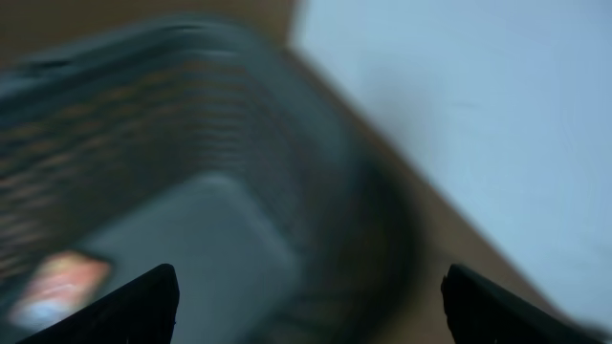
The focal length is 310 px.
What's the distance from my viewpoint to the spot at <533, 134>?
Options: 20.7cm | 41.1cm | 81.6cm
41.1cm
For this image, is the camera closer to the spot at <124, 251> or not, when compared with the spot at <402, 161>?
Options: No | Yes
Yes
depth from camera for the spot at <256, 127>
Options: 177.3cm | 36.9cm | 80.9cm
36.9cm
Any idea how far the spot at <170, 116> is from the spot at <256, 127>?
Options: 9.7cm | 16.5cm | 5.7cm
9.7cm
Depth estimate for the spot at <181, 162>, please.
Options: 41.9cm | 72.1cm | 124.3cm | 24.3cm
41.9cm
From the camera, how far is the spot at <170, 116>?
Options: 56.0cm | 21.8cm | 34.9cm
34.9cm
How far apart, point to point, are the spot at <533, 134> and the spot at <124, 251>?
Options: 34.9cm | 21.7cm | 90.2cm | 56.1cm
56.1cm
